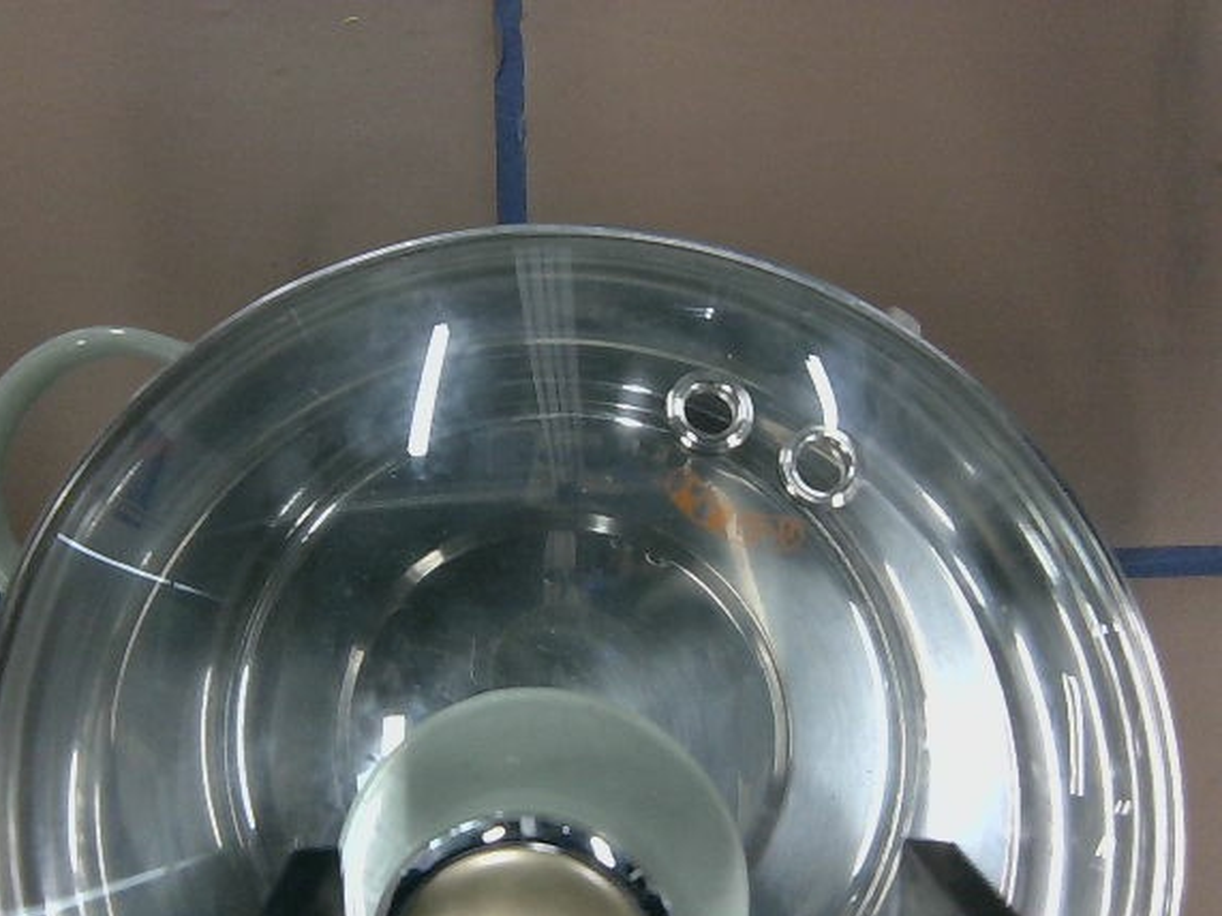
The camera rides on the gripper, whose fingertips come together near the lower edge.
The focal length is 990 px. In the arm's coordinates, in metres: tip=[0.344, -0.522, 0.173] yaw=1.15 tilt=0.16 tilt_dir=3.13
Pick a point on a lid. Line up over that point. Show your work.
Lid: pixel (872, 694)
Spot straight below the gripper: (617, 879)
Gap right in the image ≈ 0.068 m
Gap up in the image ≈ 0.015 m
Image right, in the arm's axes = (cos(yaw), sin(yaw)) = (cos(1.15), sin(1.15)) = (0.408, 0.913)
Image up, in the arm's axes = (-sin(yaw), cos(yaw)) = (-0.913, 0.408)
Move = gap right × image right + gap up × image up = 0.068 × (0.408, 0.913) + 0.015 × (-0.913, 0.408) = (0.014, 0.068) m
Goal = tip + move = (0.344, -0.522) + (0.014, 0.068) = (0.358, -0.454) m
Length of the move = √(0.014² + 0.068²) = 0.069 m
Lined up to begin with (within 0.02 m)? 0.069 ≥ 0.02, so no
